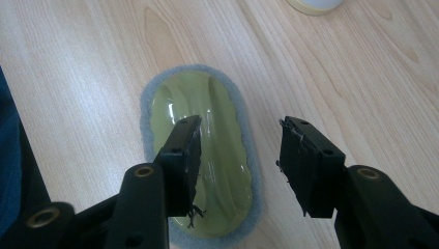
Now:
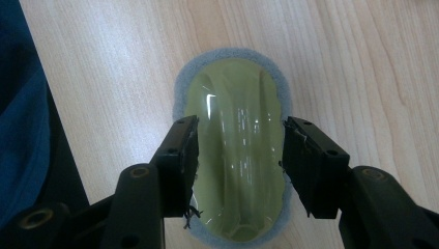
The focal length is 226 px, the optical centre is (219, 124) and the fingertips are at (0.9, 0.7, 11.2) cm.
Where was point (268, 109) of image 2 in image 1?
[223, 110]
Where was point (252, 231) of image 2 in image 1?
[225, 222]
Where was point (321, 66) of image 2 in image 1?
[266, 74]
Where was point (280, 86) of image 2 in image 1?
[231, 91]
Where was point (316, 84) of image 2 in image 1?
[264, 89]
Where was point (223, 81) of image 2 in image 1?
[180, 88]
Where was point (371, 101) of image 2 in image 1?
[313, 97]
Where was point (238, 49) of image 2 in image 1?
[191, 65]
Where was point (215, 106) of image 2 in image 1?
[176, 112]
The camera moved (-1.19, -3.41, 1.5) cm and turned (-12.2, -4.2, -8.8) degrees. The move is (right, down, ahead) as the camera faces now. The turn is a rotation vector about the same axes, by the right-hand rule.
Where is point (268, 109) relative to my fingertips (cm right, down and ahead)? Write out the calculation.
Same point in image 1: (223, 110)
Lens distortion: small
Corrected for the turn = (223, 110) rotated by (12.2, 4.2, 8.8) degrees = (246, 62)
Disparity in y = 62 - 109 = -47 px
Pixels from centre = 62 - 124 = -62 px
Depth = (focal length * move down - pixels from centre * move ahead) / disparity = (226 * (-3.41) - (-62) * 1.5) / (-47) = (-770.66 - (-93)) / (-47) = -677.66 / (-47) = 14.4 cm
Right of the camera = (x - centre x) * depth / focal length = (268 - 219) * 14.4 / 226 = 3.1 cm
Down from the camera = (y - centre y) * depth / focal length = (109 - 124) * 14.4 / 226 = -1.0 cm
Offset = (right, down, depth) - fingertips = (3.1, -1.0, 14.4) - (0.9, 0.7, 11.2) = (2.2, -1.7, 3.2) cm
Between the fingers? no
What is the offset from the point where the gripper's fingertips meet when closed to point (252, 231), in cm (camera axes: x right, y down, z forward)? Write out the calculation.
Same point in image 1: (225, 222)
Lens distortion: small
Corrected for the turn = (225, 222) rotated by (12.2, 4.2, 8.8) degrees = (230, 170)
Disparity in y = 170 - 231 = -61 px
Pixels from centre = 170 - 124 = 46 px
Depth = (focal length * move down - pixels from centre * move ahead) / disparity = (226 * (-3.41) - 46 * 1.5) / (-61) = (-770.66 - 69) / (-61) = -839.66 / (-61) = 13.8 cm
Right of the camera = (x - centre x) * depth / focal length = (252 - 219) * 13.8 / 226 = 2.0 cm
Down from the camera = (y - centre y) * depth / focal length = (231 - 124) * 13.8 / 226 = 6.5 cm
Offset = (right, down, depth) - fingertips = (2.0, 6.5, 13.8) - (0.9, 0.7, 11.2) = (1.1, 5.8, 2.6) cm
Between the fingers? no
